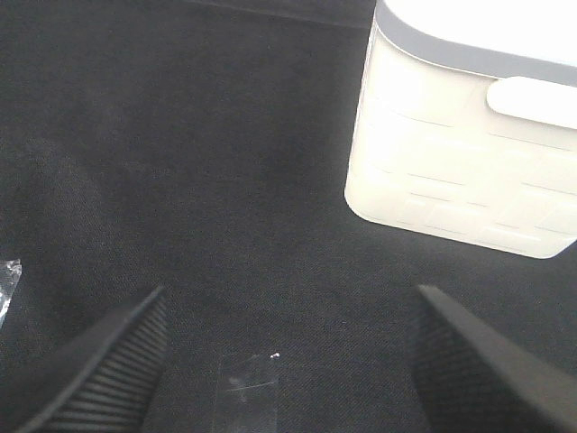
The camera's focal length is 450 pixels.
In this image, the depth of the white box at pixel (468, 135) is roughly 326 millimeters.
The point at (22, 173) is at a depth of 439 millimeters.
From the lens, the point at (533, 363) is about 81 millimeters away.
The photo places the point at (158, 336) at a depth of 109 millimeters.
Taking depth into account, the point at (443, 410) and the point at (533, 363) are 27 millimeters apart.
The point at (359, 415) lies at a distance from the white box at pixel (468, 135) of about 220 millimeters.
